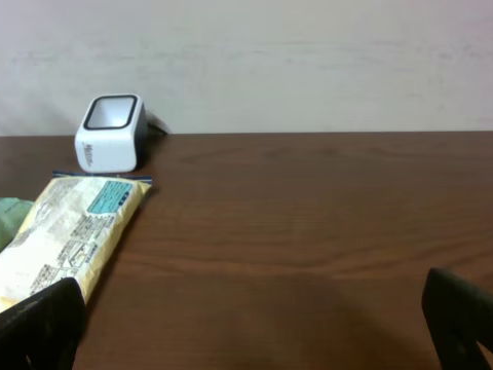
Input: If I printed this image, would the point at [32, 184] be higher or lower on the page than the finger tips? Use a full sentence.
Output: The point at [32, 184] is higher in the image.
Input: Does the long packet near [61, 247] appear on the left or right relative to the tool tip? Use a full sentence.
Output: To bring the tool in line with the long packet near [61, 247], nudge it left.
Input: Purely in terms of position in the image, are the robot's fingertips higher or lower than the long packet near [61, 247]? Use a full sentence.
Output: In the image, the robot's fingertips appear lower than the long packet near [61, 247].
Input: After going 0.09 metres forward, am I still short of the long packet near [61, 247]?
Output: Yes.
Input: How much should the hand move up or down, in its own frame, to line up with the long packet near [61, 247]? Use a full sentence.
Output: The gripper's vertical error to the long packet near [61, 247], expressed in its own frame, is 0.117 metres down.
